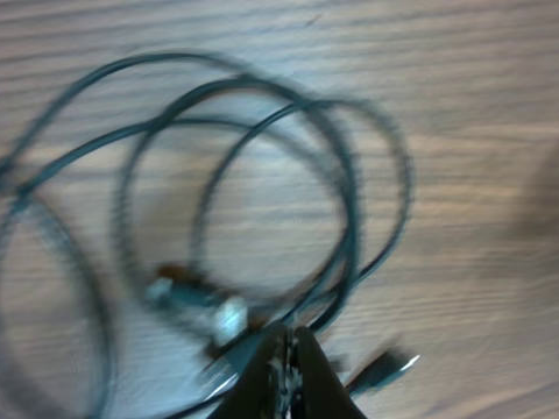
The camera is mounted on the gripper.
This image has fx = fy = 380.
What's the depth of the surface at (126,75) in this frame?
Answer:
6.6 in.
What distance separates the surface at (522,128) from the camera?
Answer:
8.1 in.
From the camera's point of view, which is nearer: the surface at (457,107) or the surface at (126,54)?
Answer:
The surface at (126,54).
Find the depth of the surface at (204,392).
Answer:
7.7 in.
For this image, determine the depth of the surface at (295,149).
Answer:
7.3 in.
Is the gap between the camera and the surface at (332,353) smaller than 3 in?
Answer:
No.
